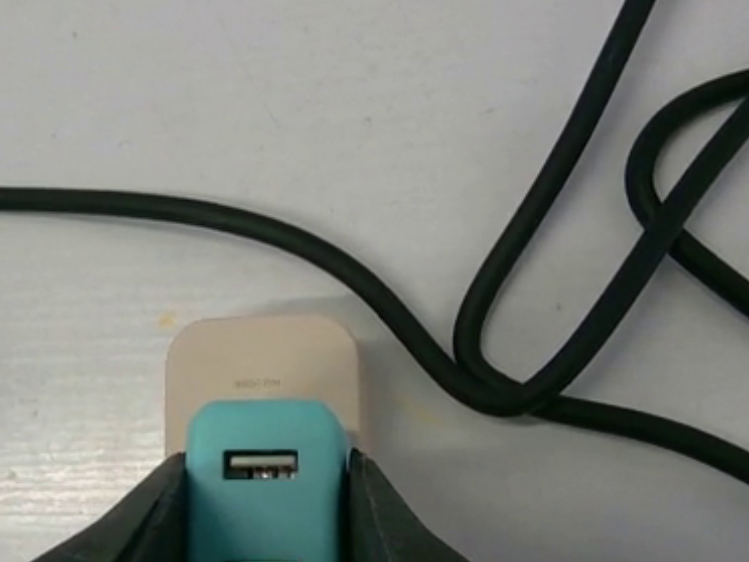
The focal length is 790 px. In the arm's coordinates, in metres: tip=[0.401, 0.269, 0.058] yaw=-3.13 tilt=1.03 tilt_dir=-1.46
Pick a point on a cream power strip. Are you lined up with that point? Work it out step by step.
Cream power strip: at (262, 349)
Spot straight below the gripper: (269, 479)
Offset right in the image ≈ -0.007 m
Offset up in the image ≈ 0.030 m
Image right, in the arm's axes = (cos(yaw), sin(yaw)) = (cos(-3.13), sin(-3.13)) = (-1.000, -0.012)
Image up, in the arm's axes = (-sin(yaw), cos(yaw)) = (0.012, -1.000)
Move = offset right * image right + offset up * image up = -0.007 * (-1.000, -0.012) + 0.030 * (0.012, -1.000) = (0.007, -0.030) m
Target = tip + move = (0.401, 0.269) + (0.007, -0.030) = (0.408, 0.239) m
Distance to move = sqrt(0.007^2 + (-0.030)^2) = 0.031 m
Lined up (within 0.02 m)? 0.031 >= 0.02, so no
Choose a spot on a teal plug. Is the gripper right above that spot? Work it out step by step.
Teal plug: at (264, 542)
Spot straight below the gripper: (269, 479)
Offset right in the image ≈ 0.003 m
Offset up in the image ≈ -0.010 m
Image right, in the arm's axes = (cos(yaw), sin(yaw)) = (cos(-3.13), sin(-3.13)) = (-1.000, -0.012)
Image up, in the arm's axes = (-sin(yaw), cos(yaw)) = (0.012, -1.000)
Move = offset right * image right + offset up * image up = 0.003 * (-1.000, -0.012) + (-0.010) * (0.012, -1.000) = (-0.003, 0.010) m
Target = tip + move = (0.401, 0.269) + (-0.003, 0.010) = (0.398, 0.279) m
Distance to move = sqrt((-0.003)^2 + 0.010^2) = 0.010 m
Lined up (within 0.02 m)? 0.010 < 0.02, so yes
